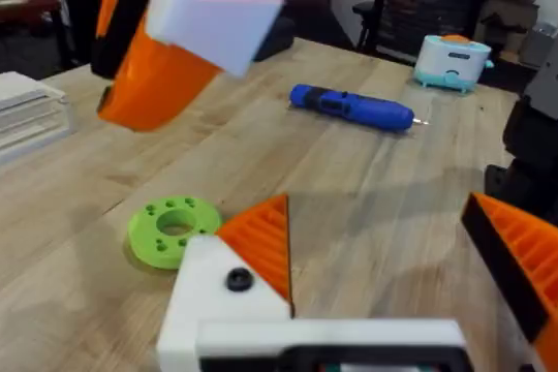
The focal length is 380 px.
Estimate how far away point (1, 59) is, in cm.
265.3
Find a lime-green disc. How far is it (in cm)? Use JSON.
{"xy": [176, 217], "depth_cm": 38.4}
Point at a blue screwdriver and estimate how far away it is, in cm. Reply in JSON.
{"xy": [380, 114], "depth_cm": 59.4}
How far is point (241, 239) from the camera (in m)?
0.153
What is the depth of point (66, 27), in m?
2.415
